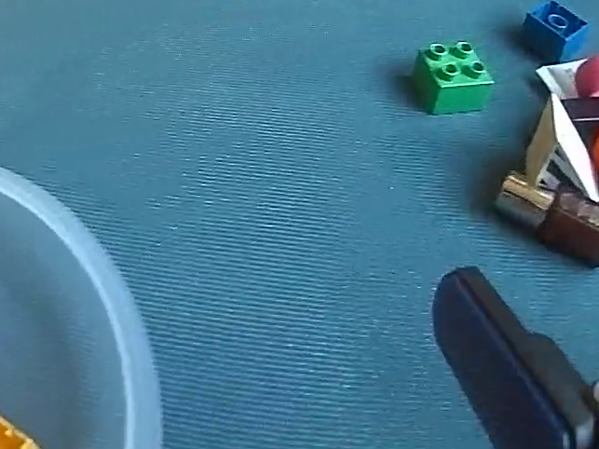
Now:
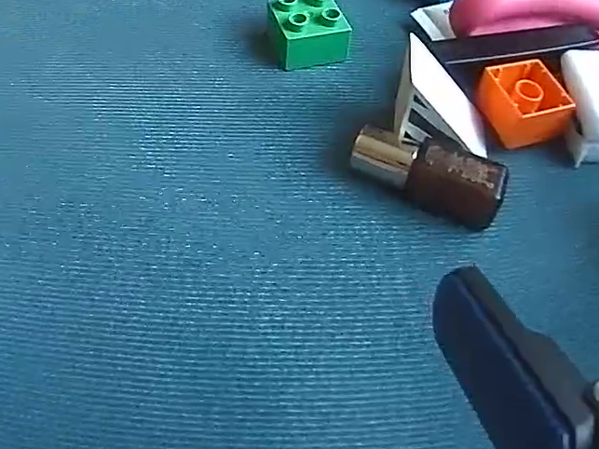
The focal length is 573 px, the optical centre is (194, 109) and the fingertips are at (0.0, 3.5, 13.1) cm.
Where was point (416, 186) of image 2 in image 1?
[549, 227]
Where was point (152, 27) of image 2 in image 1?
[298, 59]
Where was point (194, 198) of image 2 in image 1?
[354, 225]
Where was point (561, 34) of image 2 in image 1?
out of view
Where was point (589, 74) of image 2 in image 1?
out of view
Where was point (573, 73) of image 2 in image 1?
out of view
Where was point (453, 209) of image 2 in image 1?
[577, 249]
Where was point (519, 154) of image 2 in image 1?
out of view
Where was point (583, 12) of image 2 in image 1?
out of view
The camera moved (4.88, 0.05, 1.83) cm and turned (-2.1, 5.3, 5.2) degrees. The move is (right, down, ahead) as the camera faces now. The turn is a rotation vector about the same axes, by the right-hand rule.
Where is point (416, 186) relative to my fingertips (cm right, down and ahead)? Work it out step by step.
Same point in image 1: (549, 227)
Lens distortion: too large to triangulate
Depth by eye ≈ 19.3 cm
Right of the camera ≈ 7.9 cm
Down from the camera ≈ 2.8 cm
From the fingertips = (right, down, depth) - fingertips = (7.9, 2.8, 19.3) - (0.0, 3.5, 13.1) = (7.9, -0.7, 6.2) cm
Between the fingers? no
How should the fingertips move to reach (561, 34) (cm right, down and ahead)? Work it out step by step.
Same point in image 1: out of view, so can't triangulate
Depth by eye ≈ 22.6 cm
Right of the camera ≈ 17.1 cm
Down from the camera ≈ -3.5 cm
From the fingertips = (right, down, depth) - fingertips = (17.1, -3.5, 22.6) - (0.0, 3.5, 13.1) = (17.1, -7.0, 9.5) cm
Between the fingers? no
